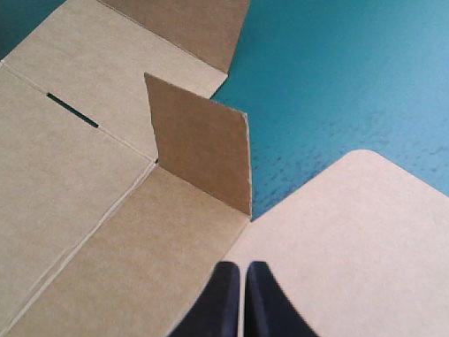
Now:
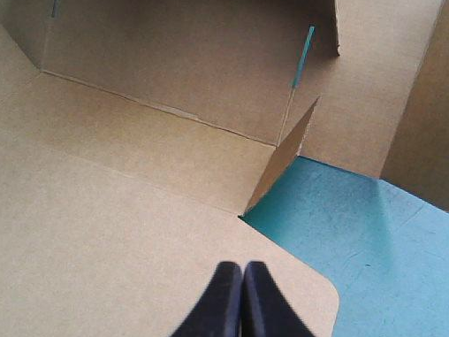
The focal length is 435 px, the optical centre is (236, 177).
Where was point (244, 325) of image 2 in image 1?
on the gripper
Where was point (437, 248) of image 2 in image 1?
out of view
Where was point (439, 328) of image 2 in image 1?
out of view
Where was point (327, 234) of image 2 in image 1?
out of view
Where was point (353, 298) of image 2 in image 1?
out of view
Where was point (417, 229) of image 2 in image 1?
out of view
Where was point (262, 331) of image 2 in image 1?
on the gripper
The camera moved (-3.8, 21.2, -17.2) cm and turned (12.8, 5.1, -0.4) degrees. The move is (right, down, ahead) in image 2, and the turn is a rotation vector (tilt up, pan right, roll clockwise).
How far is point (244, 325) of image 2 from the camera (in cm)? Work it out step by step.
Match in image 1: it moves with the camera, so can't triangulate
Depth by eye ≈ 9.9 cm
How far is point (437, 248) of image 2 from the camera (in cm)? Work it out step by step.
Match in image 1: out of view, so can't triangulate
Depth by eye ≈ 36.8 cm
